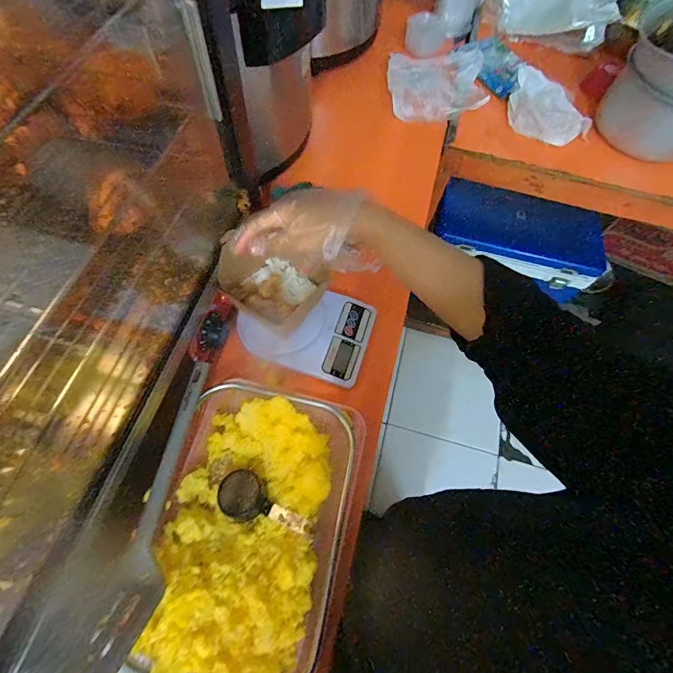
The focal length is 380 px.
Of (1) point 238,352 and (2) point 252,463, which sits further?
(1) point 238,352

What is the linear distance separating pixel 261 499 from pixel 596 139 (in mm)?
934

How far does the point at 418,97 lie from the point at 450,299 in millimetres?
674

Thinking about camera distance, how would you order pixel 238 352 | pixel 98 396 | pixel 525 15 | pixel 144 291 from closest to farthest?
pixel 98 396 → pixel 144 291 → pixel 238 352 → pixel 525 15

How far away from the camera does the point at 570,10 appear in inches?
37.11

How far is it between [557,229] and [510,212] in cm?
12.9

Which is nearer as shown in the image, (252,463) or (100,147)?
(100,147)

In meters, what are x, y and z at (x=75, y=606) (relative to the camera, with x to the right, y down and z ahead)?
(-0.251, 0.257, 0.376)

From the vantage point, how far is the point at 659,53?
626 millimetres

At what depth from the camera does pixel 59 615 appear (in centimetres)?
36.5

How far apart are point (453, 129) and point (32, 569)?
36.70 inches

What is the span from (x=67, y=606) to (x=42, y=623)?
0.020m

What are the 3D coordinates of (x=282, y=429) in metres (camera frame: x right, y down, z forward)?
(-0.072, 0.121, 0.504)

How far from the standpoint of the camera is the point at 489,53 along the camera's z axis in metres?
0.871

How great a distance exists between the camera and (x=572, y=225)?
84.7 cm

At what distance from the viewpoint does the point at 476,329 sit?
0.376 m

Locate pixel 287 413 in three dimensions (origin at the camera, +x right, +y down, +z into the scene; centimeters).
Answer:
(-6.5, 9.9, 49.9)

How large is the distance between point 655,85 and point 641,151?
162mm

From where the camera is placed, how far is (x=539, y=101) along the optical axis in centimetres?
78.1

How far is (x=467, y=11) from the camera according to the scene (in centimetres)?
88.4

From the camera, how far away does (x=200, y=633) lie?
403 mm

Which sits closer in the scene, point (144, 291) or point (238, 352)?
point (144, 291)

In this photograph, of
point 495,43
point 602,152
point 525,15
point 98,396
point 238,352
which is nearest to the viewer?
point 98,396
